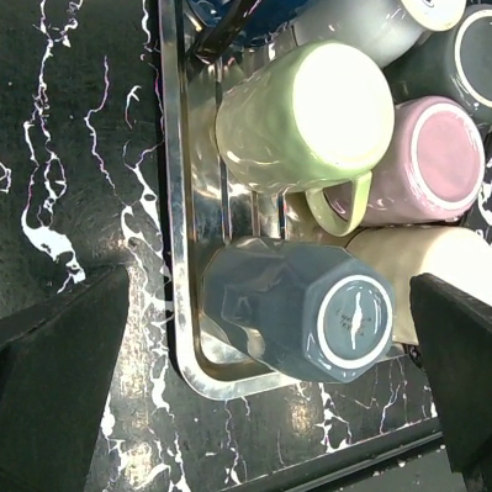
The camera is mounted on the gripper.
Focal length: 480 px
Question: If the gripper visits the purple mug at (428, 176) and then comes home, is the outward part of the trip rightward as seen from the wrist camera?
Answer: yes

Question: Would the purple mug at (428, 176) have to move leftward in the picture to reach its centre?
Answer: yes

